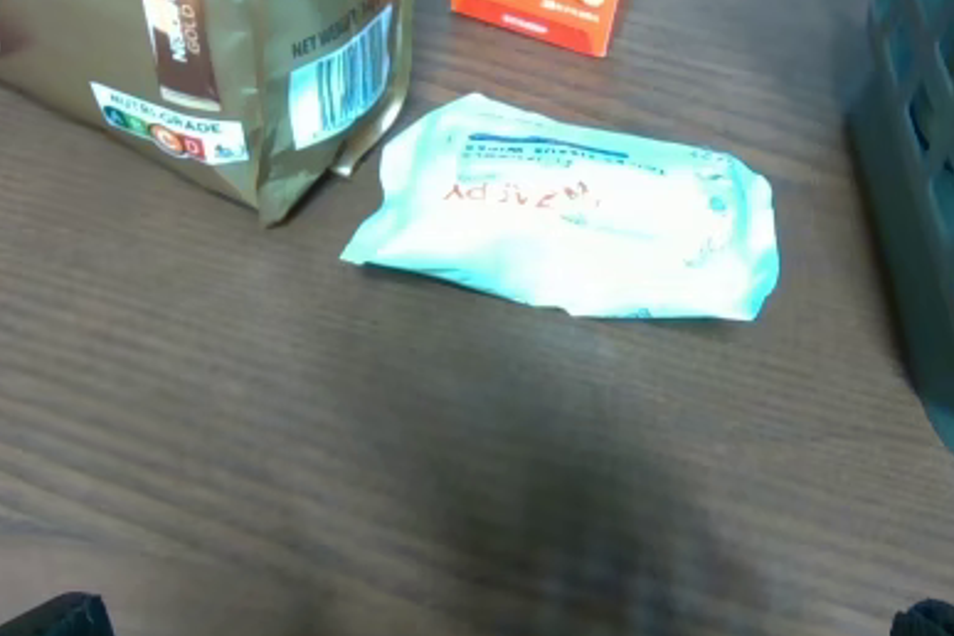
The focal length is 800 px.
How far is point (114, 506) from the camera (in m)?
0.20
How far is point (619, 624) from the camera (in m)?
0.20
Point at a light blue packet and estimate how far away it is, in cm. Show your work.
Position in the image: (597, 223)
Edges: (382, 171), (777, 264)
Size in pixels = √((777 − 382)² + (264 − 171)²) = 406 px
True size ≈ 12.8 cm
Distance = focal length × true size / size in pixels = 800 × 12.8 / 406 = 25.2 cm
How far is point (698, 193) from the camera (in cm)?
24.1
